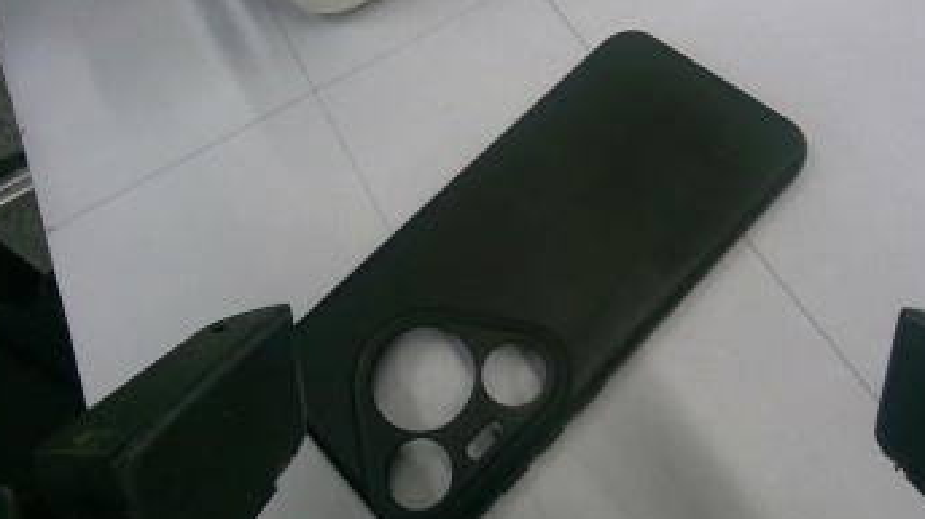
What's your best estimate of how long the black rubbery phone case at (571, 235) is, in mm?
161 millimetres
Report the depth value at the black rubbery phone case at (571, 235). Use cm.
17.0 centimetres
